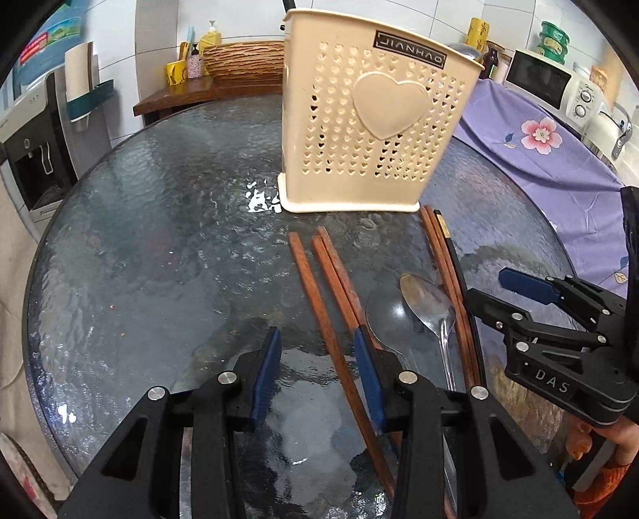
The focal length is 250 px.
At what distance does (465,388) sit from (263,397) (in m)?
0.127

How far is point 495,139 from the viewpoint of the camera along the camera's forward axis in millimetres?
575

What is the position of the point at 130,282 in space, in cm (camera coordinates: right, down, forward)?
(-13.7, 1.0, 13.9)

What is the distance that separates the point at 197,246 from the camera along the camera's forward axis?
0.166 metres

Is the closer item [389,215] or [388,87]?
[388,87]

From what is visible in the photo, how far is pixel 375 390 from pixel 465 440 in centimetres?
3.6

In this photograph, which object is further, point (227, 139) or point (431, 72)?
point (227, 139)

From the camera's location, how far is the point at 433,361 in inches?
5.27

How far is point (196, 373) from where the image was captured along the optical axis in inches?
4.48

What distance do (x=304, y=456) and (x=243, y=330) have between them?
0.255 ft

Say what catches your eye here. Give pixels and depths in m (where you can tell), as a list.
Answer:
- brown woven-pattern basin (243, 60)
- desk (139, 248): 0.159 m
- white microwave oven (552, 86)
- holder (371, 119): 0.139 m
- round textured glass table (159, 248)

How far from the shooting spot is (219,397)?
6.6cm

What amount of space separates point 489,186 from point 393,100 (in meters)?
0.300

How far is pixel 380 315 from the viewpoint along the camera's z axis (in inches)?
5.90

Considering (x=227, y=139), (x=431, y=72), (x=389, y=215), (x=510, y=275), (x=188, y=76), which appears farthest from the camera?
(x=188, y=76)

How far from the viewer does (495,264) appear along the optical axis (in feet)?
0.649

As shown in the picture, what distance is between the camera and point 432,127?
151 millimetres

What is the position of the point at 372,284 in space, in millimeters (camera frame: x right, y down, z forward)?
(37, 11, 164)
